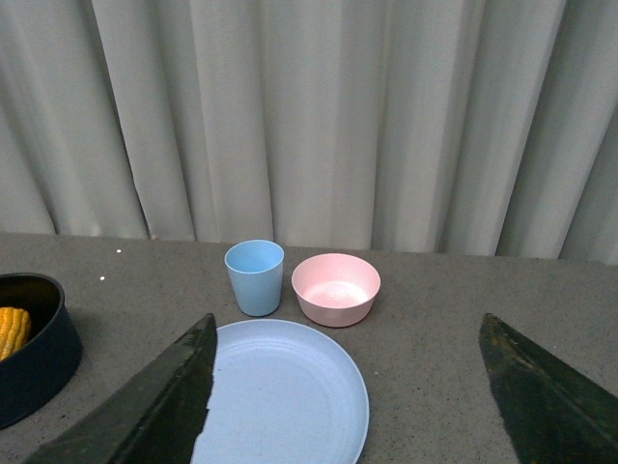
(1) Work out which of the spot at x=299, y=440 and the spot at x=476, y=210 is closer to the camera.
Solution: spot at x=299, y=440
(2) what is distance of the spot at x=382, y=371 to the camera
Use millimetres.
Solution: 443
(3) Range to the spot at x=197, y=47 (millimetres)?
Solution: 507
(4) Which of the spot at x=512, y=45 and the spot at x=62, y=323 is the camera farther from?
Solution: spot at x=512, y=45
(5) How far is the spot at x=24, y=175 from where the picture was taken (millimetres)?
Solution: 665
